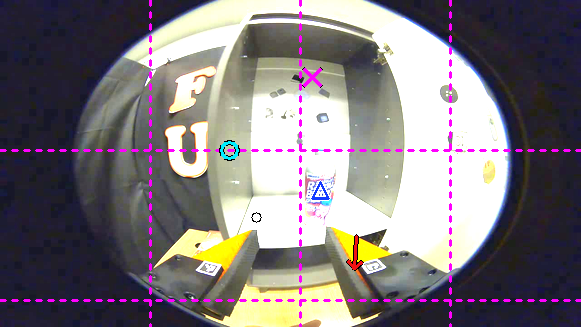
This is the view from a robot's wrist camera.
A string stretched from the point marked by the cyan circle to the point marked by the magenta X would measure eighteen inches.
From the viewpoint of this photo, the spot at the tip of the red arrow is three inches away.
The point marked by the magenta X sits eighteen inches from the camera.
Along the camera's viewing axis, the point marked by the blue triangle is ten inches out.
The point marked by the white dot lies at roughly thirteen inches from the camera.
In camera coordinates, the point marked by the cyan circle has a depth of nine inches.
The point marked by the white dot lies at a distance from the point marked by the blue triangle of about seven inches.
